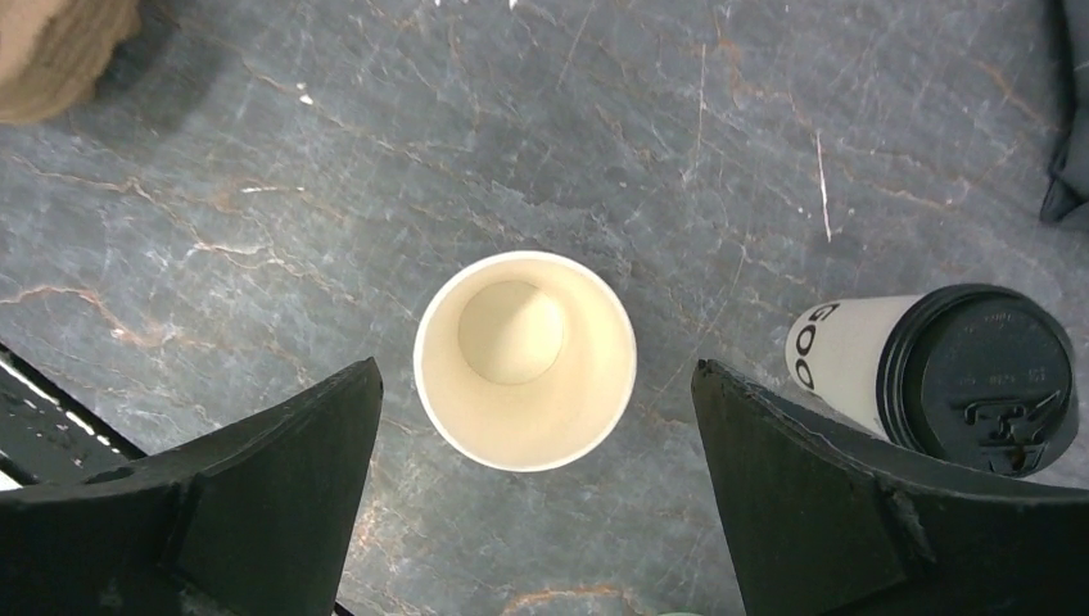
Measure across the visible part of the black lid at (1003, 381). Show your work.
Actual span ≈ 8.0 cm
Opposite edges: (885, 354), (1075, 398)
Apparent span = sqrt((1075 - 885)^2 + (398 - 354)^2) = 195 px
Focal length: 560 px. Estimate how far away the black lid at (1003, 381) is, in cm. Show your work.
Depth = focal length * actual span / apparent span = 560 * 8.0 / 195 = 23.0 cm
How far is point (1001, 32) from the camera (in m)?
0.353
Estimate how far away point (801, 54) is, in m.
0.338
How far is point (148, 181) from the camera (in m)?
0.300
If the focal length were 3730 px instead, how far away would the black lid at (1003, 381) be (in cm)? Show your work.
Depth = focal length * actual span / apparent span = 3730 * 8.0 / 195 = 153.0 cm
